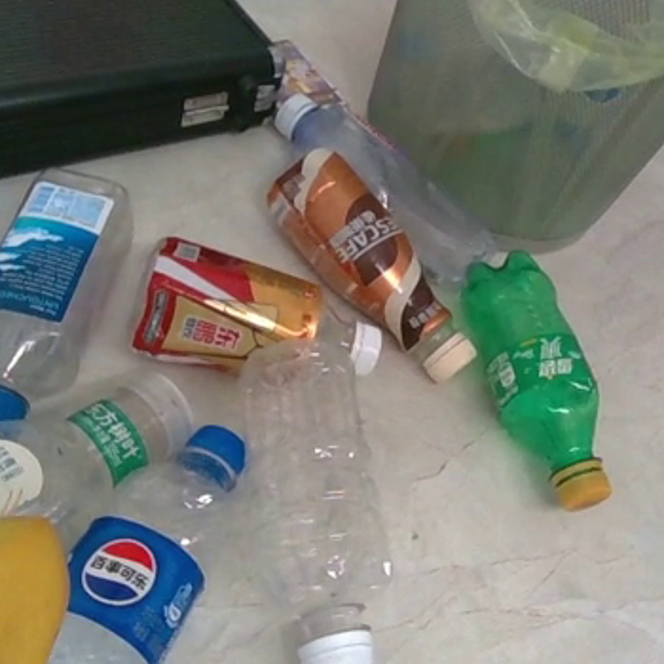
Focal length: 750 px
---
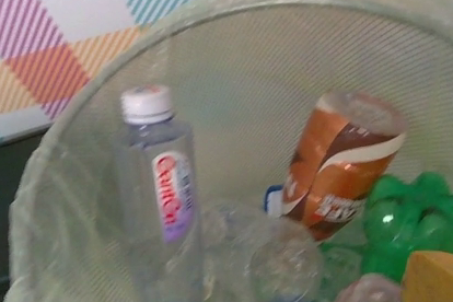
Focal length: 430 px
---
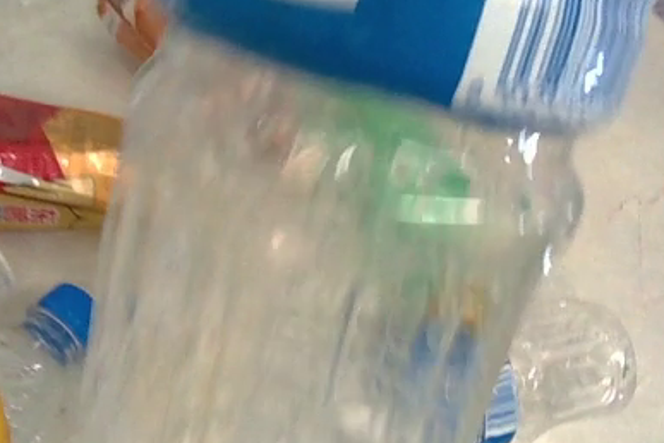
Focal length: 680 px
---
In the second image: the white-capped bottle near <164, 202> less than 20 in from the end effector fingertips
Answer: Yep.
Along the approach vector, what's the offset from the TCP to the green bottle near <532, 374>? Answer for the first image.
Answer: That'd be 11.5 in.
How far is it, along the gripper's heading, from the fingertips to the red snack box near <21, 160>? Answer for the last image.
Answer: I'd say 7.8 in.
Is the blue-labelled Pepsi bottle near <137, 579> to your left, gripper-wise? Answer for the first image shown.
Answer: Yep.
